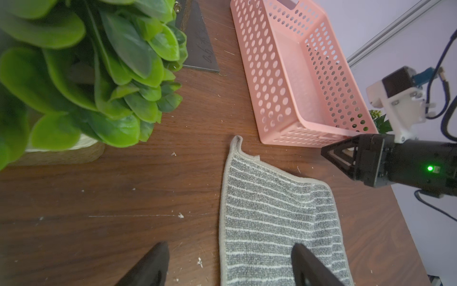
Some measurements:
- The round leafy plant seen at (91, 60): still ahead of the fingertips after they advance 0.05 m in the direction they face? Format: JSON
- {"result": false}
- How much space is there between your fingertips and the pink basket seen at (308, 104)? Report lengths in metres. A rough figure will do. Format: JSON
- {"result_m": 0.37}
- Would moving the gripper 0.3 m in its pointing direction leave it still before the fabric seen at (278, 209)? Format: JSON
- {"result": false}
